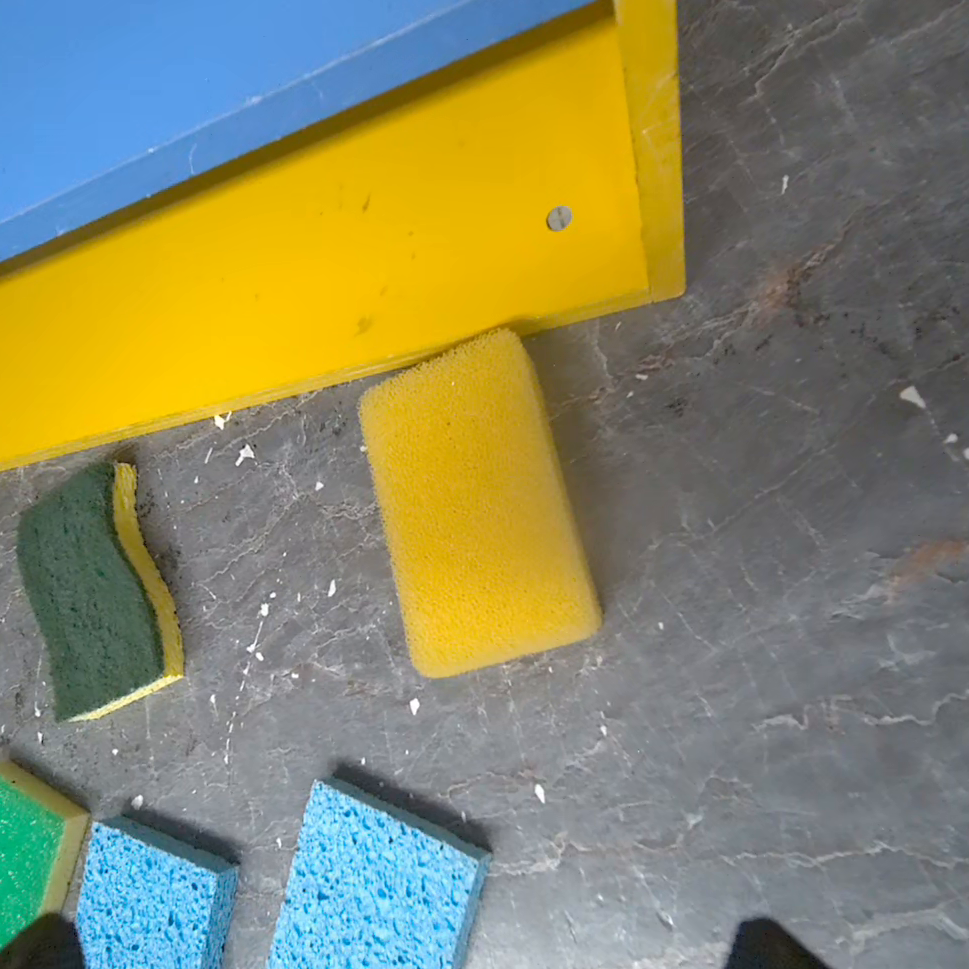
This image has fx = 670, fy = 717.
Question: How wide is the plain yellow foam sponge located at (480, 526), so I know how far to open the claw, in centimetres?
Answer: 7.0 cm.

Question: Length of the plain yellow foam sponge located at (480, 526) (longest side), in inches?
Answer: 4.4 in.

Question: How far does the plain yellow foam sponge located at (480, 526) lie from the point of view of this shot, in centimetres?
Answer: 24.9 cm.

